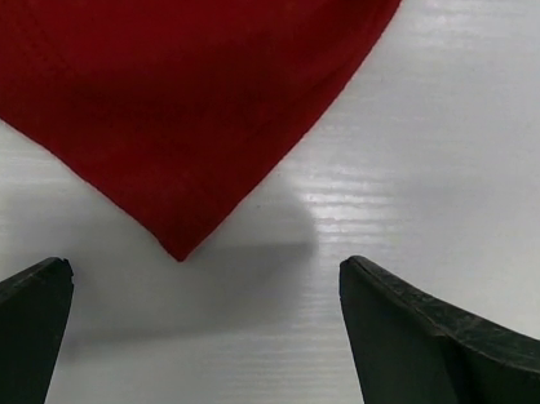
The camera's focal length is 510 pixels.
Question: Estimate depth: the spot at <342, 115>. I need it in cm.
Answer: 15.5

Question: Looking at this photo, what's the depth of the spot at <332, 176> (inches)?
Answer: 6.3

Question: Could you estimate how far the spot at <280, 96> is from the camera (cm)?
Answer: 14.7

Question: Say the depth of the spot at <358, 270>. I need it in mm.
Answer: 137

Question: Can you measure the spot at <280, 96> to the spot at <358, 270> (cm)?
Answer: 5.4

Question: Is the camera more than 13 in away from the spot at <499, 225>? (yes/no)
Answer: no

